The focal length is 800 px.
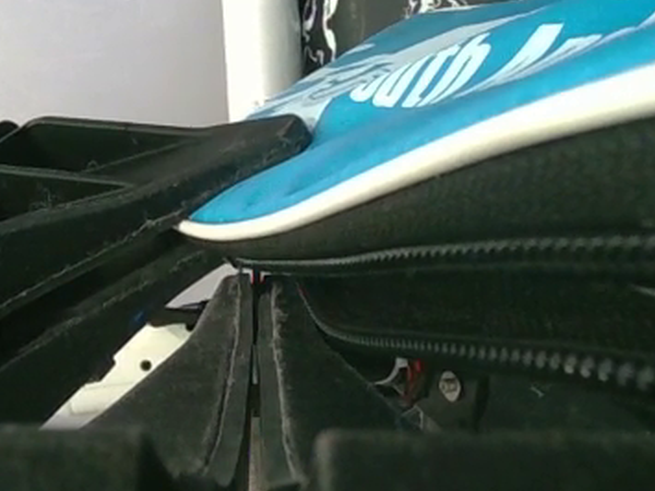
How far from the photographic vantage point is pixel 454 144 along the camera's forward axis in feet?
0.306

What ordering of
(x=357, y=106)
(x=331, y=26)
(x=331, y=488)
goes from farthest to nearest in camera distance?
(x=331, y=26) → (x=357, y=106) → (x=331, y=488)

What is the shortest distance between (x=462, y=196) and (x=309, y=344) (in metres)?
0.029

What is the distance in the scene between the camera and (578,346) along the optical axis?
0.096 meters

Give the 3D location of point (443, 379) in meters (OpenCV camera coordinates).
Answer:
(0.073, 0.085, 0.526)

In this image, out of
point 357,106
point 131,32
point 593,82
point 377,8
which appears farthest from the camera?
point 131,32

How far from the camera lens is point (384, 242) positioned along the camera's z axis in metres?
0.110

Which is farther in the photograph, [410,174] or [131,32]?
[131,32]

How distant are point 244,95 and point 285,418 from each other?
603mm

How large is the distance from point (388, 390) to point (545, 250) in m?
0.489

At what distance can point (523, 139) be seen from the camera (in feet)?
0.281

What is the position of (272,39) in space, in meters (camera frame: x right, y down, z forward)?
(-0.047, -0.172, 0.654)

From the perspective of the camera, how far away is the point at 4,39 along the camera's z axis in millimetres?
674

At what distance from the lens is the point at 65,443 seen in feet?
0.112

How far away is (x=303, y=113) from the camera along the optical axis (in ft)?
0.594

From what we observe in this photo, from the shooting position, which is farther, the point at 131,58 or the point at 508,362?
the point at 131,58

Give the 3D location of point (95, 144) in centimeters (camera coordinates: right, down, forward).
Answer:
(-5.8, -2.5, 19.2)

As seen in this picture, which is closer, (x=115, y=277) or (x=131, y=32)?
(x=115, y=277)

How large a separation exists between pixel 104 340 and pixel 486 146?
102mm

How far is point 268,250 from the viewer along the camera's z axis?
130 millimetres

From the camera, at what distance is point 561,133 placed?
3.22 inches

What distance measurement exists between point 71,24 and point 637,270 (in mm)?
696
